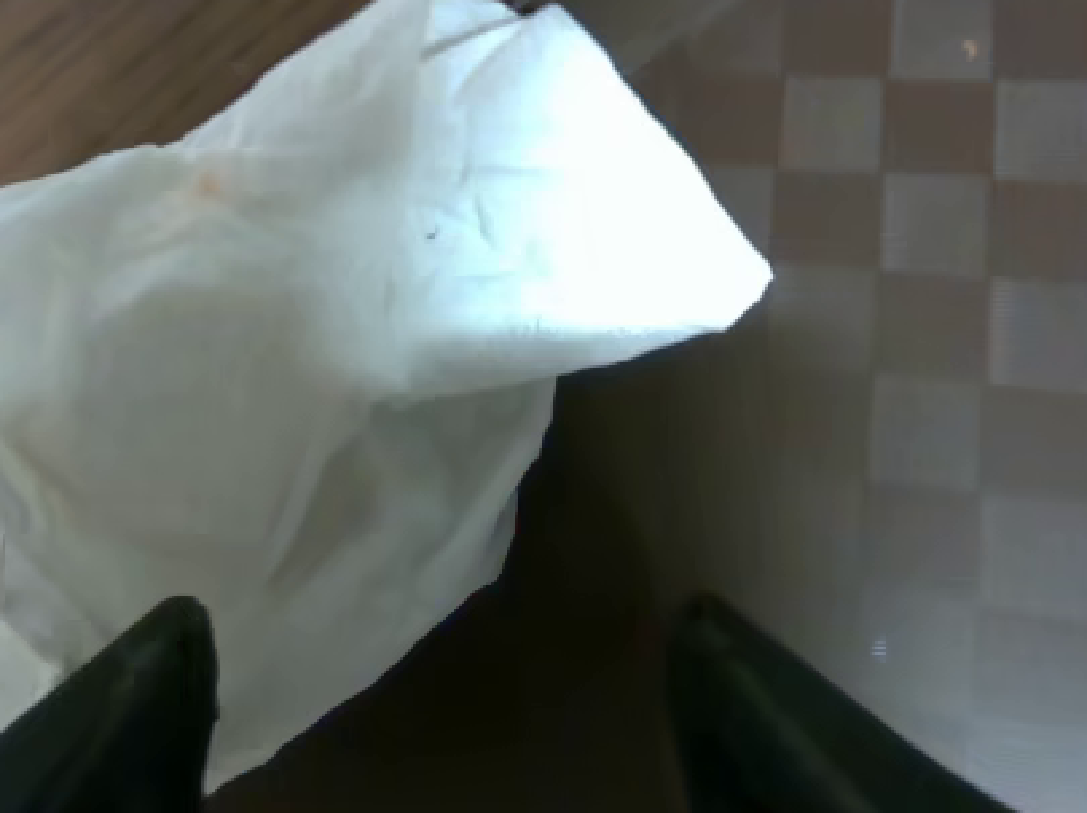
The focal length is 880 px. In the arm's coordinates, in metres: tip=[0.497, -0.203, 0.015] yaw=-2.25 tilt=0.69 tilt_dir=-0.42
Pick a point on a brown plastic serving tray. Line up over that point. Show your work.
Brown plastic serving tray: pixel (1029, 250)
Where the gripper would land: (437, 635)
Error right in the picture: about 0.070 m
Error up in the picture: about 0.046 m
Picture right, in the arm's axes = (cos(yaw), sin(yaw)) = (cos(-2.25), sin(-2.25)) = (-0.628, -0.778)
Picture up, in the arm's axes = (-sin(yaw), cos(yaw)) = (0.778, -0.628)
Move = error right * picture right + error up * picture up = 0.070 * (-0.628, -0.778) + 0.046 * (0.778, -0.628) = (-0.008, -0.083) m
Target = tip + move = (0.497, -0.203) + (-0.008, -0.083) = (0.489, -0.286) m
Distance to move = sqrt((-0.008)^2 + (-0.083)^2) = 0.083 m
Lined up to begin with (within 0.02 m)? 0.083 >= 0.02, so no
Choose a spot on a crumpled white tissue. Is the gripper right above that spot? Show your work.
Crumpled white tissue: pixel (301, 358)
Where the gripper would land: (437, 635)
Error right in the picture: about -0.012 m
Error up in the picture: about 0.030 m
Picture right, in the arm's axes = (cos(yaw), sin(yaw)) = (cos(-2.25), sin(-2.25)) = (-0.628, -0.778)
Picture up, in the arm's axes = (-sin(yaw), cos(yaw)) = (0.778, -0.628)
Move = error right * picture right + error up * picture up = -0.012 * (-0.628, -0.778) + 0.030 * (0.778, -0.628) = (0.031, -0.010) m
Target = tip + move = (0.497, -0.203) + (0.031, -0.010) = (0.528, -0.213) m
Distance to move = sqrt(0.031^2 + (-0.010)^2) = 0.033 m
Lined up (within 0.02 m)? 0.033 >= 0.02, so no
